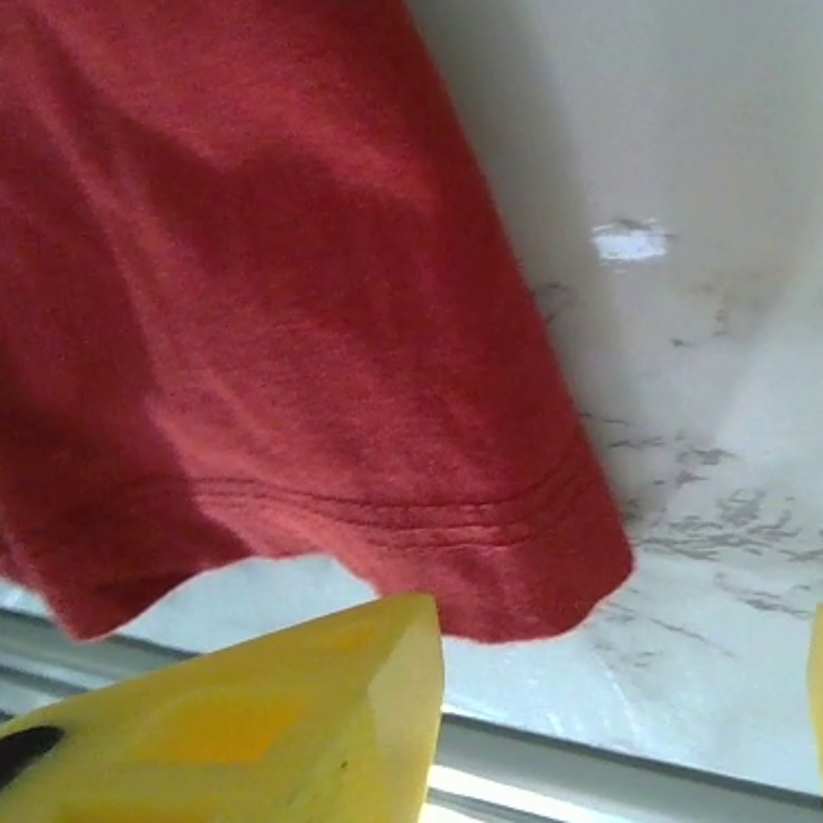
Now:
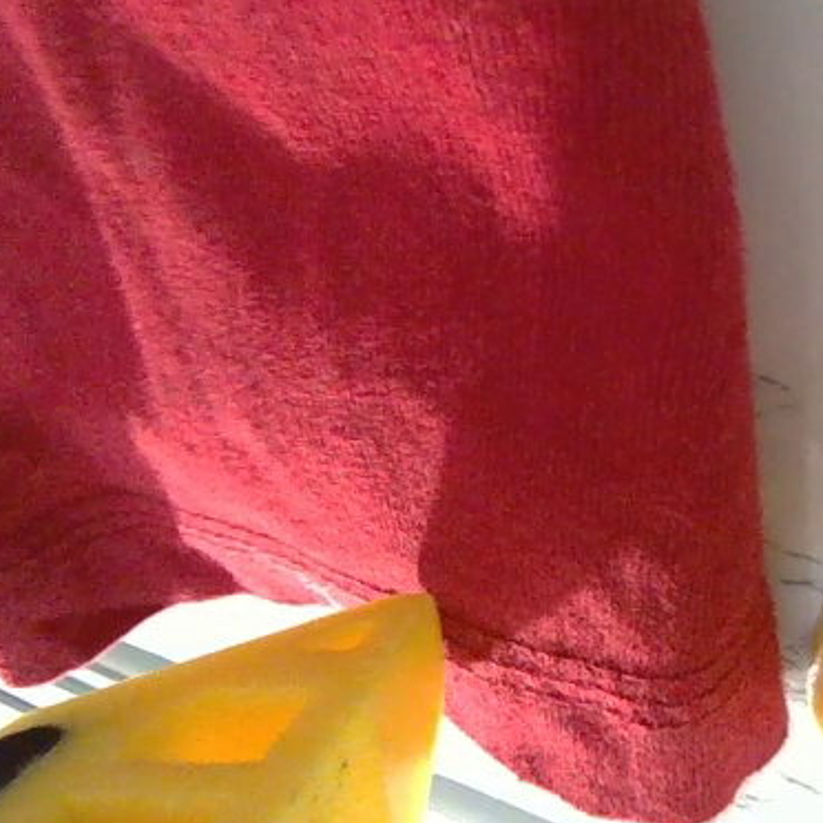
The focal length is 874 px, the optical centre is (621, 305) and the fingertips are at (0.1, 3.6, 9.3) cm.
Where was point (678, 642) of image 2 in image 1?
[505, 468]
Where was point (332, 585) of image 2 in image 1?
[298, 509]
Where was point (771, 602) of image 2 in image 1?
[593, 455]
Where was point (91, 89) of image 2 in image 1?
[97, 152]
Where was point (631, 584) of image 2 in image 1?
[463, 427]
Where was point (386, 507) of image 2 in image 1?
[308, 414]
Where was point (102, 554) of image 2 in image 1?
[141, 531]
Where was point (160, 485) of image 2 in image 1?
[175, 458]
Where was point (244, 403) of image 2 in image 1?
[209, 354]
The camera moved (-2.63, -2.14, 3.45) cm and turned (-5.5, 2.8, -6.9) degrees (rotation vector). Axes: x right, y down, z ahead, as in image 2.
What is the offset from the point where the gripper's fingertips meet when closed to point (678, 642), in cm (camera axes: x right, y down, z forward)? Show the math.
In image 1: (505, 468)
Lens distortion: small
With the camera's turn undone = (505, 468) rotated by (5.5, -2.8, 6.9) degrees = (449, 366)
Parallax in y = 366 - 642 = -276 px
Pixels from centre = 366 - 305 = 61 px
Depth = (focal length * move down - pixels from centre * move ahead) / parallax = (874 * (-2.14) - 61 * 3.45) / (-276) = (-1870.36 - 210.45) / (-276) = -2080.81 / (-276) = 7.5 cm
Right of the camera = (x - centre x) * depth / focal length = (678 - 621) * 7.5 / 874 = 0.5 cm
Down from the camera = (y - centre y) * depth / focal length = (642 - 305) * 7.5 / 874 = 2.9 cm
From the fingertips = (right, down, depth) - fingertips = (0.5, 2.9, 7.5) - (0.1, 3.6, 9.3) = (0.4, -0.7, -1.8) cm
Between the fingers? maybe
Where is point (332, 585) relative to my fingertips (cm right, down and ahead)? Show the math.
In image 1: (298, 509)
Lens distortion: small
With the camera's turn undone = (298, 509) rotated by (5.5, -2.8, 6.9) degrees = (237, 383)
Parallax in y = 383 - 585 = -202 px
Pixels from centre = 383 - 305 = 78 px
Depth = (focal length * move down - pixels from centre * move ahead) / parallax = (874 * (-2.14) - 78 * 3.45) / (-202) = (-1870.36 - 269.1) / (-202) = -2139.46 / (-202) = 10.6 cm
Right of the camera = (x - centre x) * depth / focal length = (332 - 621) * 10.6 / 874 = -3.5 cm
Down from the camera = (y - centre y) * depth / focal length = (585 - 305) * 10.6 / 874 = 3.4 cm
From the fingertips = (right, down, depth) - fingertips = (-3.5, 3.4, 10.6) - (0.1, 3.6, 9.3) = (-3.6, -0.2, 1.3) cm
Between the fingers? maybe
